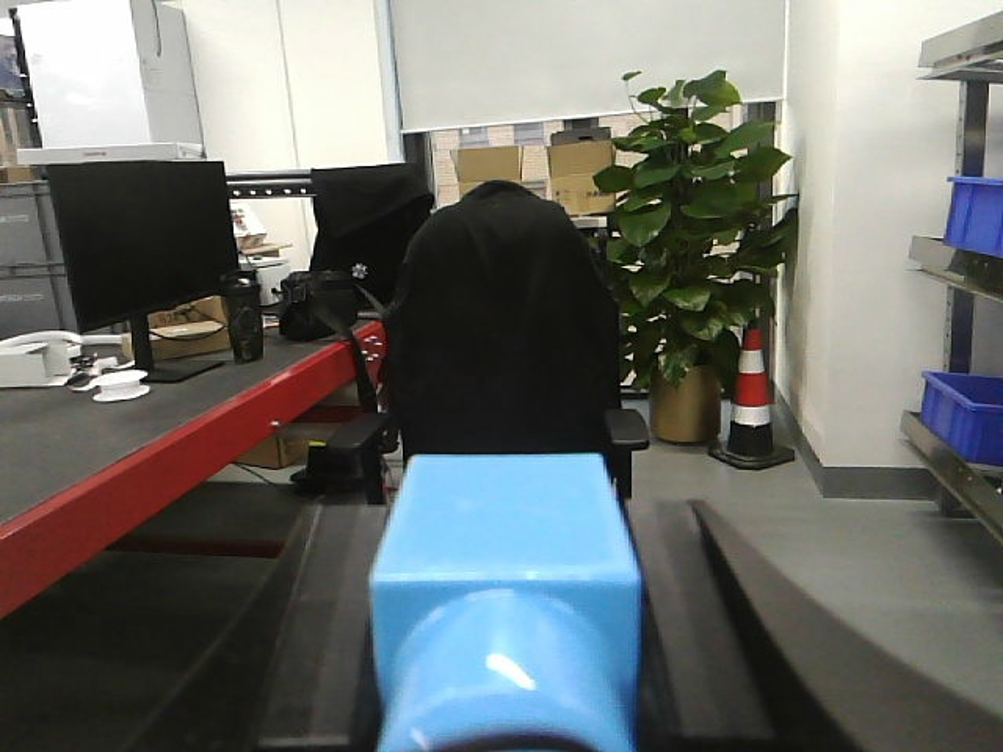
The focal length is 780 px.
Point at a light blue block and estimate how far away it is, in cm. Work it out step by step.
Position in the image: (506, 547)
Edge pixels: (370, 603), (643, 603)
Size in pixels = 643 - 370 = 273 px
True size ≈ 2.9 cm
Depth = focal length * true size / size in pixels = 780 * 2.9 / 273 = 8.3 cm
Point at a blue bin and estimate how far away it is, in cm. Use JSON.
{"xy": [959, 409], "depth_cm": 193.5}
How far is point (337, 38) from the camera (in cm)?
311.6
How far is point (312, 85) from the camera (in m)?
3.178
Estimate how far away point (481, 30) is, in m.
3.102
